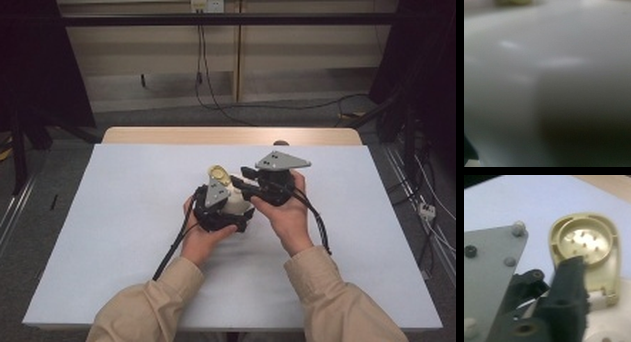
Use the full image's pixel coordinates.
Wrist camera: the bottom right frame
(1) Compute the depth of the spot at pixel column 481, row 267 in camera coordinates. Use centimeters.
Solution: 10.7 cm.
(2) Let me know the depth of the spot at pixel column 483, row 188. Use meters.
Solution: 0.498 m.
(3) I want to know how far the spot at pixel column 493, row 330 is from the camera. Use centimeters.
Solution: 9.2 cm.
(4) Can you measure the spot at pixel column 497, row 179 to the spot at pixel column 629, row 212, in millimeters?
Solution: 236 mm.
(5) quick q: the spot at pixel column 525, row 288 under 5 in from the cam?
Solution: Nope.
